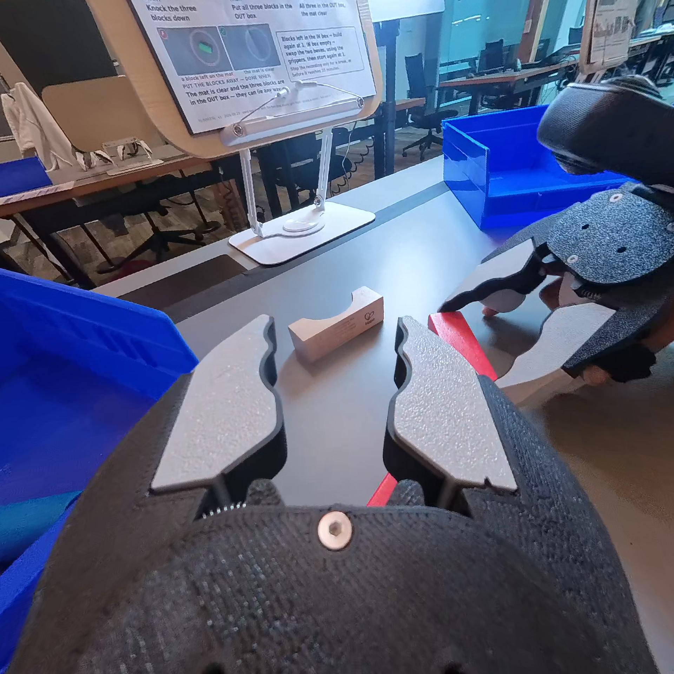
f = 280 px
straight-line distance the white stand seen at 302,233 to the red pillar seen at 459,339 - 12.8 inches
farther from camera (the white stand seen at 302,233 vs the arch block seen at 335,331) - The white stand
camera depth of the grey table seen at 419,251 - 15.1 inches
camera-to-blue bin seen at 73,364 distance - 11.7 inches
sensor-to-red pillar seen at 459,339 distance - 9.3 inches
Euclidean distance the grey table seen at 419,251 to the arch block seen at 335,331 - 8.1 inches
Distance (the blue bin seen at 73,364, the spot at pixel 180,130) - 10.7 inches
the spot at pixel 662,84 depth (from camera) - 156.9 inches
